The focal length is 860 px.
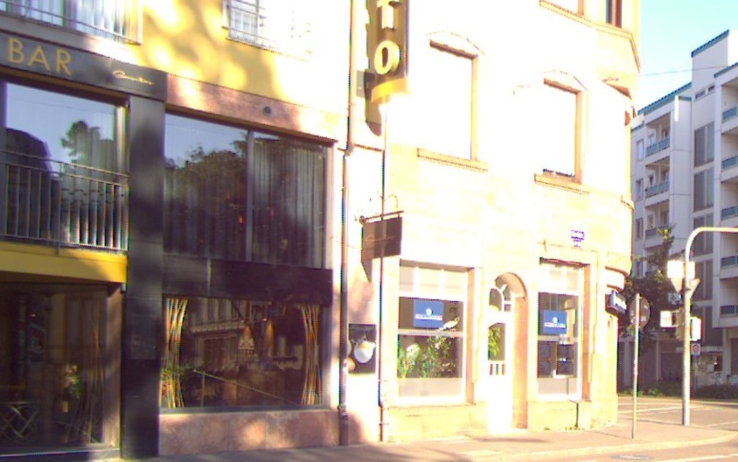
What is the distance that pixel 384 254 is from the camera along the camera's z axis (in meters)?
15.5

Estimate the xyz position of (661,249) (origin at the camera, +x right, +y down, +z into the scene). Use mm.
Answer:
(16705, 875, 47841)

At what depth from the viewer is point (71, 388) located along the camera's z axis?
1289cm

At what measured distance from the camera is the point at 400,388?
52.0 ft

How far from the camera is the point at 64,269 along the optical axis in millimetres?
12134

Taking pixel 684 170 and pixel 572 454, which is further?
pixel 684 170

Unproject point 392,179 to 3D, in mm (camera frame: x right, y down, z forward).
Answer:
(446, -859, 15657)

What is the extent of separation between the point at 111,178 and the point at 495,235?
7.37 meters

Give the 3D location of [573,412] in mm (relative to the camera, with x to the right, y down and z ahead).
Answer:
(4347, 3699, 17805)

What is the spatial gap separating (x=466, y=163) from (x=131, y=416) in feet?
25.0

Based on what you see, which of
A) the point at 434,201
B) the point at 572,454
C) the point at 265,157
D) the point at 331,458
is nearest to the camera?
the point at 331,458

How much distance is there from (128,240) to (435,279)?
5.90 m

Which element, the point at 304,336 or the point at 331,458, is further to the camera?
the point at 304,336

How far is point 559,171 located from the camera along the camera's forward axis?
60.6ft

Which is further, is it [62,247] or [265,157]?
[265,157]

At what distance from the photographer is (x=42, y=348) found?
15908 millimetres

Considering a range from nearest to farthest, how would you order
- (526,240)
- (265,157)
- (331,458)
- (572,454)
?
1. (331,458)
2. (572,454)
3. (265,157)
4. (526,240)

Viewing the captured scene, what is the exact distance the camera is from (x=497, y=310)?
1751 cm

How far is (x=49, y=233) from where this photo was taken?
12.0 meters

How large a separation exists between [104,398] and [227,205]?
11.2 feet

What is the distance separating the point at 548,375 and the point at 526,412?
117 centimetres

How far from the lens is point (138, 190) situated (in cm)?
1293

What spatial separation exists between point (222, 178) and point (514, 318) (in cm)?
659
